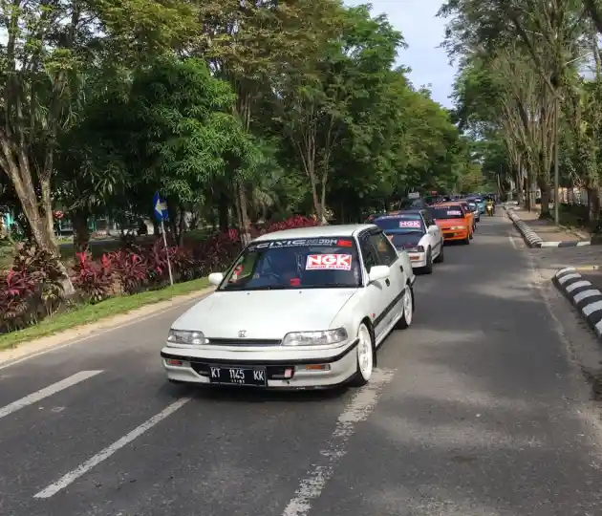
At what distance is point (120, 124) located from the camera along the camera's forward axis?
57.0 feet

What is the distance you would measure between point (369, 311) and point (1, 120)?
10809 mm

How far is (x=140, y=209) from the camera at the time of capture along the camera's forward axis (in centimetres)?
1934

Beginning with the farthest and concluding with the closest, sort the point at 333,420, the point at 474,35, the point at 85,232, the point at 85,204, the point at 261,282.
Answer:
the point at 474,35
the point at 85,232
the point at 85,204
the point at 261,282
the point at 333,420

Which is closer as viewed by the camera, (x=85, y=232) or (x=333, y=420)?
(x=333, y=420)

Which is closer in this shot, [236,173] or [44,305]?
[44,305]

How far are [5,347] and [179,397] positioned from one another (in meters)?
4.61

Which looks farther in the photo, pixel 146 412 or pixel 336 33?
pixel 336 33

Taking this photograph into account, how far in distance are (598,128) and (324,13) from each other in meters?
11.2

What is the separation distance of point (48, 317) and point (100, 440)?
8.83 meters

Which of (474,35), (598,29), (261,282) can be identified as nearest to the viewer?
(261,282)

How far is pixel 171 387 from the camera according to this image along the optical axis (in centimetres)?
644

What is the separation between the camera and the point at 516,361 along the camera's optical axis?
6.89 m

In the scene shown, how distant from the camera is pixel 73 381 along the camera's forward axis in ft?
23.3

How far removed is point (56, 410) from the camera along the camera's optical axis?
6.00m

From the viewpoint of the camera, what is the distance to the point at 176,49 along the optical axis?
18.6 metres

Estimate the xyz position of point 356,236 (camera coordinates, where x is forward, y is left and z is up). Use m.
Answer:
(7.20, -0.63, 0.24)

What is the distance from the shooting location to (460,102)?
5000 cm

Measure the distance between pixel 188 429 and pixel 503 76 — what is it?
3675cm

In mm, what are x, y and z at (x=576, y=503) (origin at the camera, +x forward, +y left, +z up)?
(3691, -1584, -1408)

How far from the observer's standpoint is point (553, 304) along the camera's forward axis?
1041 centimetres

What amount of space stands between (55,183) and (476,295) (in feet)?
37.2

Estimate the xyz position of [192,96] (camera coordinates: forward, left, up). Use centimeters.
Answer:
(1723, 291, 432)
